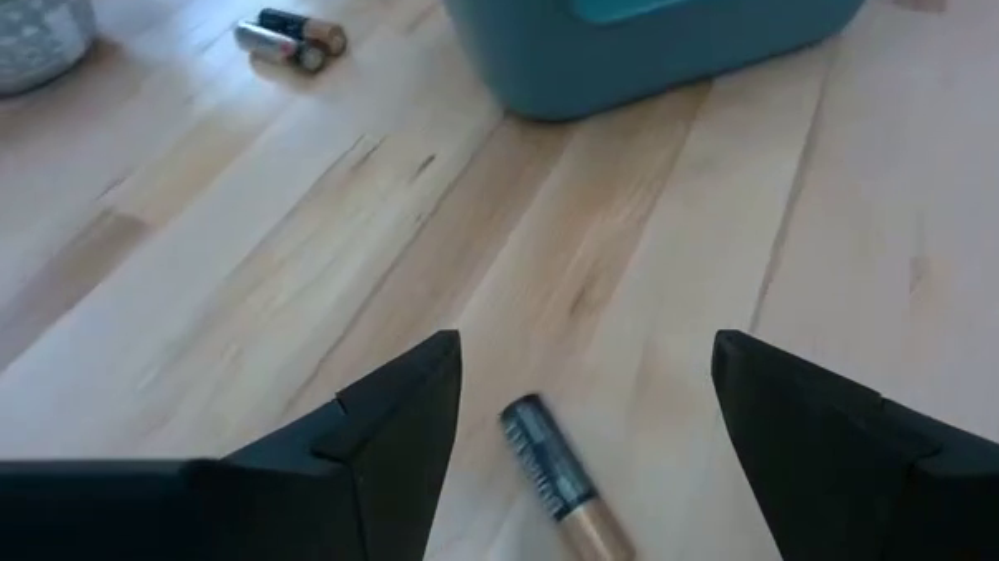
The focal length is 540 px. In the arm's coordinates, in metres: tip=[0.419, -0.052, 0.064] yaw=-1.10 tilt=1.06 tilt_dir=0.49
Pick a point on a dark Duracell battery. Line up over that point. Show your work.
Dark Duracell battery: pixel (569, 495)
Going straight down, the gripper lands at: (578, 446)
Gap right in the image ≈ -0.003 m
Gap up in the image ≈ -0.013 m
Image right, in the arm's axes = (cos(yaw), sin(yaw)) = (cos(-1.10), sin(-1.10)) = (0.454, -0.891)
Image up, in the arm's axes = (-sin(yaw), cos(yaw)) = (0.891, 0.454)
Move = gap right × image right + gap up × image up = -0.003 × (0.454, -0.891) + (-0.013) × (0.891, 0.454) = (-0.013, -0.003) m
Goal = tip + move = (0.419, -0.052) + (-0.013, -0.003) = (0.406, -0.055) m
Length of the move = √((-0.013)² + (-0.003)²) = 0.013 m
Lined up already (within 0.02 m)? 0.013 < 0.02, so yes
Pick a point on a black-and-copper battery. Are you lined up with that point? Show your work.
Black-and-copper battery: pixel (289, 23)
Going straight down, the gripper lands at: (578, 446)
Gap right in the image ≈ -0.135 m
Gap up in the image ≈ 0.209 m
Image right, in the arm's axes = (cos(yaw), sin(yaw)) = (cos(-1.10), sin(-1.10)) = (0.454, -0.891)
Image up, in the arm's axes = (-sin(yaw), cos(yaw)) = (0.891, 0.454)
Move = gap right × image right + gap up × image up = -0.135 × (0.454, -0.891) + 0.209 × (0.891, 0.454) = (0.125, 0.215) m
Goal = tip + move = (0.419, -0.052) + (0.125, 0.215) = (0.544, 0.163) m
Length of the move = √(0.125² + 0.215²) = 0.249 m
Lined up (within 0.02 m)? 0.249 ≥ 0.02, so no
